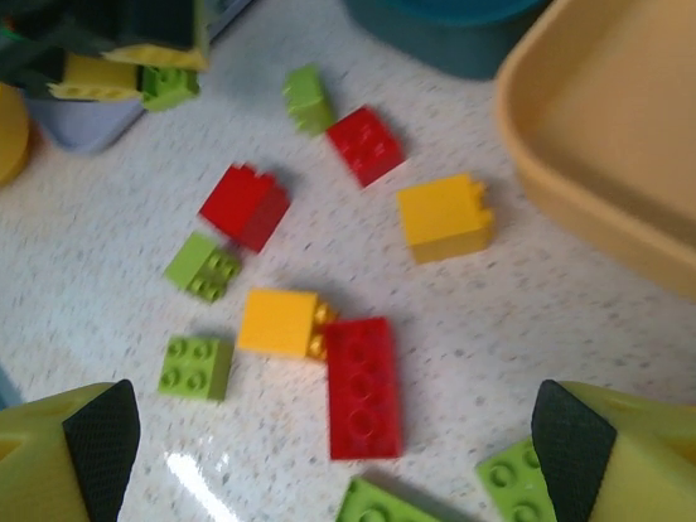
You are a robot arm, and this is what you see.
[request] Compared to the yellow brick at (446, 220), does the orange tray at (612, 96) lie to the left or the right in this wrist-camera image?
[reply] Right.
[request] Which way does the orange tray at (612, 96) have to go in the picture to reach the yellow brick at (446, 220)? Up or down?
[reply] Down.
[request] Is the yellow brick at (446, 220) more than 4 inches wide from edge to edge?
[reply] No.
